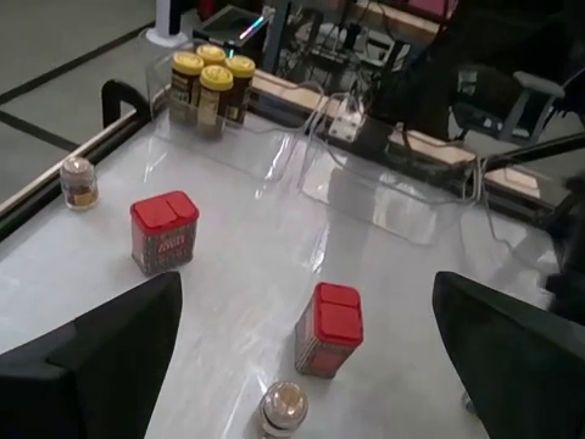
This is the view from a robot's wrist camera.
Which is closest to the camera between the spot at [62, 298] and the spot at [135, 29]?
spot at [62, 298]
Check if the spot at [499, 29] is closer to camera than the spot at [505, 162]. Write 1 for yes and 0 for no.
1
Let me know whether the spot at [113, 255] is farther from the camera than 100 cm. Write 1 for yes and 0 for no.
0
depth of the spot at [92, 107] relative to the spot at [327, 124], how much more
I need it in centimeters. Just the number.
131.3
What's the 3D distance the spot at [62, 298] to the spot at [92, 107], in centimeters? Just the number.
198.3
